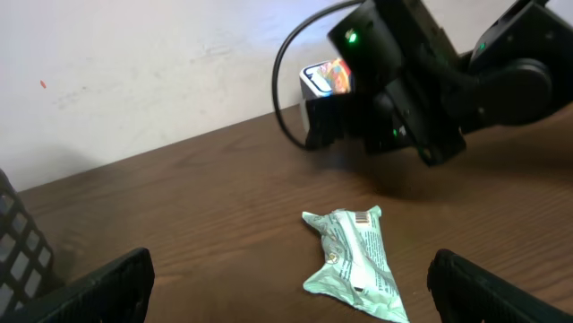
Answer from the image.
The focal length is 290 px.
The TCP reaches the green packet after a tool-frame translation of 52 millimeters right, 112 millimeters down and 95 millimeters forward.
